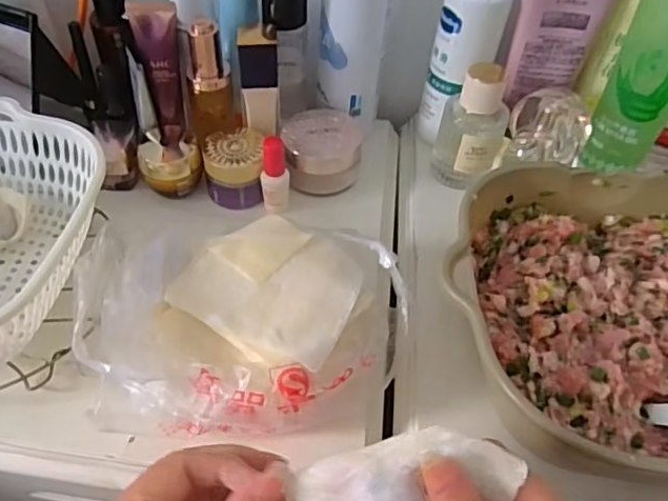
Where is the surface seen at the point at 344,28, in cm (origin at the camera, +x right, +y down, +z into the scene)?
(0.6, -18.1, 49.3)

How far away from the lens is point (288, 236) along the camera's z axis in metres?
0.40

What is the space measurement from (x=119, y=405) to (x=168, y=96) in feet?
0.89

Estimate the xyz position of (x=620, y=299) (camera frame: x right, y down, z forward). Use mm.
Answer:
(179, 31, 397)

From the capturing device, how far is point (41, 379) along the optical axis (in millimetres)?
382

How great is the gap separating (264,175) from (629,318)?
27.6 centimetres

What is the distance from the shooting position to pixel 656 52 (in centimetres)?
45.3

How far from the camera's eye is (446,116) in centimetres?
50.9

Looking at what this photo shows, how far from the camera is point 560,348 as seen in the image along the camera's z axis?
368 millimetres

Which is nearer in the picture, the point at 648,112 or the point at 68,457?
the point at 68,457

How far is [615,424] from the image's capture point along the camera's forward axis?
1.108 feet

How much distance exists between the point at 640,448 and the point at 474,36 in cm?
32.4

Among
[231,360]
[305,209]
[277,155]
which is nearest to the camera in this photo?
[231,360]

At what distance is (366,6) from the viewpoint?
48.3 centimetres

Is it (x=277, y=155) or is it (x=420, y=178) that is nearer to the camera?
(x=277, y=155)

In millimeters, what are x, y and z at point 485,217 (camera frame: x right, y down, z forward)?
(107, -24, 443)

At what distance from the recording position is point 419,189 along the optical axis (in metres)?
0.54

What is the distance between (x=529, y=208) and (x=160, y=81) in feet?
1.00

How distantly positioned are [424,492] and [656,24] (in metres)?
0.38

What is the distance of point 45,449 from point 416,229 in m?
0.32

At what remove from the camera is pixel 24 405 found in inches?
14.20

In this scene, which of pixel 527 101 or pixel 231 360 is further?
pixel 527 101

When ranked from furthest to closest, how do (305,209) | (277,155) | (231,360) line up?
(305,209)
(277,155)
(231,360)
